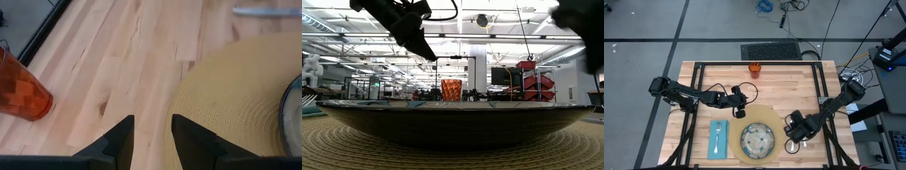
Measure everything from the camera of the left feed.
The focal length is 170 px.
**How far off is the cup near (x=6, y=85) from the hand's fingertips in inches? Use a full sentence.**
The cup near (x=6, y=85) lies roughly 9.1 inches from the fingertips.

